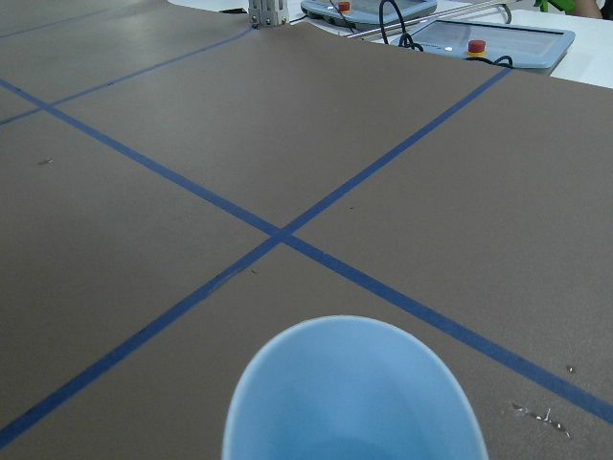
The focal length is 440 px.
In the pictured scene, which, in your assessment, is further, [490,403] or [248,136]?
[248,136]

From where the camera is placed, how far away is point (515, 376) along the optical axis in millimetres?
225

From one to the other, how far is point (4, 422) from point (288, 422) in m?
0.156

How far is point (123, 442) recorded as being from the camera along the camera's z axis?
20.9 cm

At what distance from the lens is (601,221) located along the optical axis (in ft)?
1.025

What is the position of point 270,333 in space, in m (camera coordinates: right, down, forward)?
(-0.021, 0.061, 0.253)

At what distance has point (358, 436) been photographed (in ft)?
0.590

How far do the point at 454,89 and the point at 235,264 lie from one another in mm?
349

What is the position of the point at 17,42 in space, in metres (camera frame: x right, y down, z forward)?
(-0.506, -0.325, 0.770)

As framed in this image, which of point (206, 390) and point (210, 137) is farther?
point (210, 137)

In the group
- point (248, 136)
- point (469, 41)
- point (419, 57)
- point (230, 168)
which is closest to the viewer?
point (230, 168)

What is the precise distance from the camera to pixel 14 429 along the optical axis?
218mm

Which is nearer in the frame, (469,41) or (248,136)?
(248,136)

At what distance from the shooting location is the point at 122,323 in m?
0.266

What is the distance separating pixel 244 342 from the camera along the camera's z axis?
9.84 inches

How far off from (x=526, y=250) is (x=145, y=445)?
0.254m

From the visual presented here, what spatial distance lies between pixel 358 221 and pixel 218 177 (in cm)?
13.6

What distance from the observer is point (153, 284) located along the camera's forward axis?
0.291 metres

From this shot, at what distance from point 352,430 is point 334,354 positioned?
0.037m

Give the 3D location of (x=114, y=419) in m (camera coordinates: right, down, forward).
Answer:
(-0.095, 0.095, 0.219)

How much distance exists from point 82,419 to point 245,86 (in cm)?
42.4

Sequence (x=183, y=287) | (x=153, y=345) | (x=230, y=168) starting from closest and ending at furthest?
(x=153, y=345)
(x=183, y=287)
(x=230, y=168)

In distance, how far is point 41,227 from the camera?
13.60 inches
